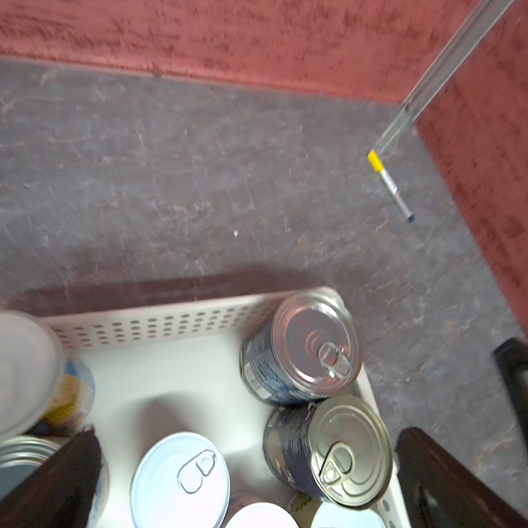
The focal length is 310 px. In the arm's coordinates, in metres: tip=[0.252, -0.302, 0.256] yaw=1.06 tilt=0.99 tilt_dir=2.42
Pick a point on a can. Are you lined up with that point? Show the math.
Can: at (326, 440)
Going straight down, the gripper lands at: (182, 445)
Offset right in the picture ~ 0.108 m
Offset up in the picture ~ 0.002 m
Picture right, in the arm's axes = (cos(yaw), sin(yaw)) = (cos(1.06), sin(1.06)) = (0.489, 0.872)
Picture up, in the arm's axes = (-sin(yaw), cos(yaw)) = (-0.872, 0.489)
Move = offset right * picture right + offset up * picture up = 0.108 * (0.489, 0.872) + 0.002 * (-0.872, 0.489) = (0.051, 0.095) m
Goal = tip + move = (0.252, -0.302) + (0.051, 0.095) = (0.303, -0.207) m
Length of the move = sqrt(0.051**2 + 0.095**2) = 0.108 m
Lined up (within 0.02 m)? 0.108 >= 0.02, so no
